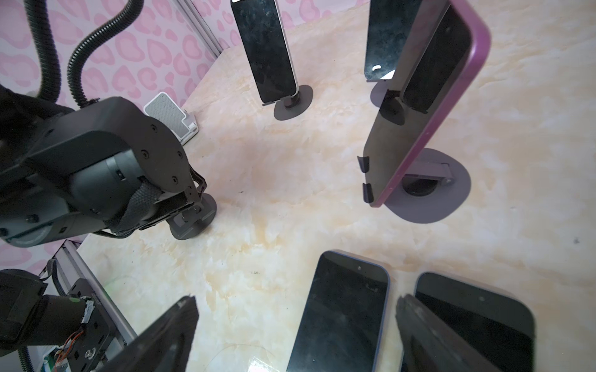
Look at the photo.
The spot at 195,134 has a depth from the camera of 52.2 centimetres.
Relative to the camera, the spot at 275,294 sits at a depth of 24.2 centimetres.
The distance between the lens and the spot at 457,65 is 9.9 centimetres.
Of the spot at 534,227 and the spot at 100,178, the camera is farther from the spot at 534,227.
